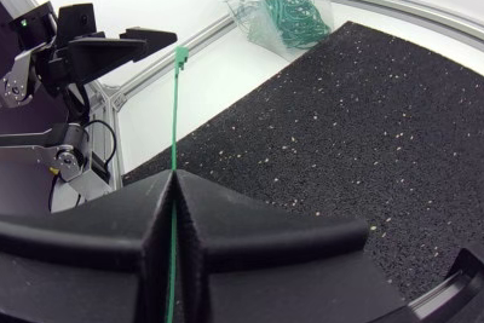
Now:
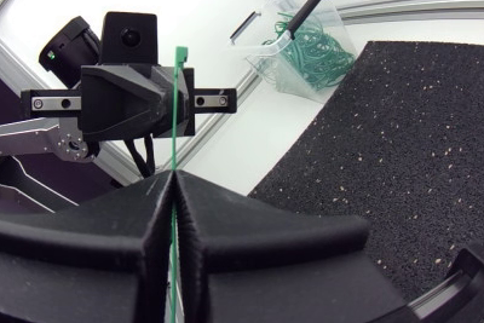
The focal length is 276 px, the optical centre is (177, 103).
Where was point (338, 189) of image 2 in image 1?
[289, 139]
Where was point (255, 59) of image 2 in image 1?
[236, 4]
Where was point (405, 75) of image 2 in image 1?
[375, 59]
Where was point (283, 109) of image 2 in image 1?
[251, 57]
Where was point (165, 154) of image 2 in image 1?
[125, 75]
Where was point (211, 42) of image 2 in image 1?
out of view
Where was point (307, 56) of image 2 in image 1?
[287, 14]
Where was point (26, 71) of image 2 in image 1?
out of view
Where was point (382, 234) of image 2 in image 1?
[325, 189]
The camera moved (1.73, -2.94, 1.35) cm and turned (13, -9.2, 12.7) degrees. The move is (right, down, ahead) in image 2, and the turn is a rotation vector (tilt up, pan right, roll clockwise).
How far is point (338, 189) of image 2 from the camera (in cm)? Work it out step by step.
Match in image 1: (289, 139)
Lens distortion: too large to triangulate
Estimated depth ≈ 32.1 cm
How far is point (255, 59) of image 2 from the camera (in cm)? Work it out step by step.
Match in image 1: (236, 4)
Lens distortion: too large to triangulate
Estimated depth ≈ 58.4 cm
